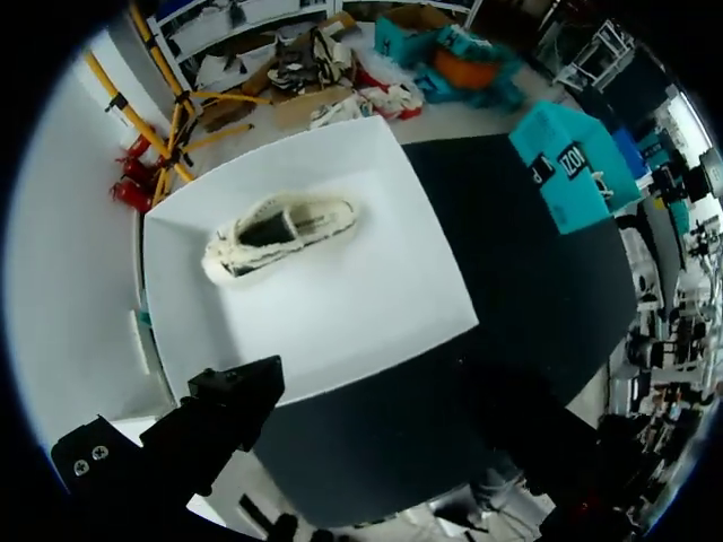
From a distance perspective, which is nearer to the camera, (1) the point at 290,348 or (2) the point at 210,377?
(2) the point at 210,377

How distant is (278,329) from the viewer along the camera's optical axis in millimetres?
353

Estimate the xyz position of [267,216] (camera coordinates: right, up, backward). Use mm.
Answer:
(-144, 89, -315)

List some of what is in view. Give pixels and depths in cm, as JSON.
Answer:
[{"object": "floor", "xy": [461, 115], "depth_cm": 140.7}]

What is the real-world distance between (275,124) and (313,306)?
1546 millimetres

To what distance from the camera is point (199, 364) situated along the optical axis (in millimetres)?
274

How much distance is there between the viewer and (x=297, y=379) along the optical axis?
1.084 ft

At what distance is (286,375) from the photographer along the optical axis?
1.127 feet

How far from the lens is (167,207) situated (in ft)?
0.800

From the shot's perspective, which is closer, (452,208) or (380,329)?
(380,329)

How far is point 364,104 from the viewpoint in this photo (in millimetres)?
1272

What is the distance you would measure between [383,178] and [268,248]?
0.711ft

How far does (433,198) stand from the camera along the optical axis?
41.0 cm

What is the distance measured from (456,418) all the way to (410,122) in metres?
1.662

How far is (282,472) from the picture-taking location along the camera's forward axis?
1.030ft

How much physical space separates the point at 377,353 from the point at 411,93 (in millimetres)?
1661

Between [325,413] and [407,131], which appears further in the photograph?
[407,131]

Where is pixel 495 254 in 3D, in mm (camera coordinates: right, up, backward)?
(238, 44, -400)
